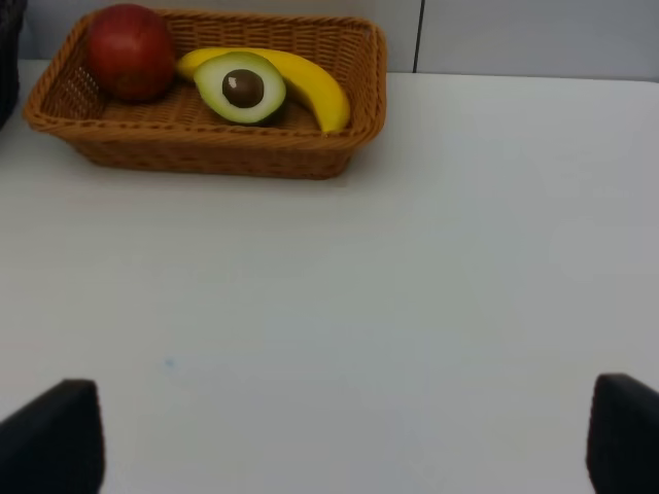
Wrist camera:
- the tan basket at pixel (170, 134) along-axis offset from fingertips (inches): 15
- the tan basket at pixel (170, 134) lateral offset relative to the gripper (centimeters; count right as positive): -13
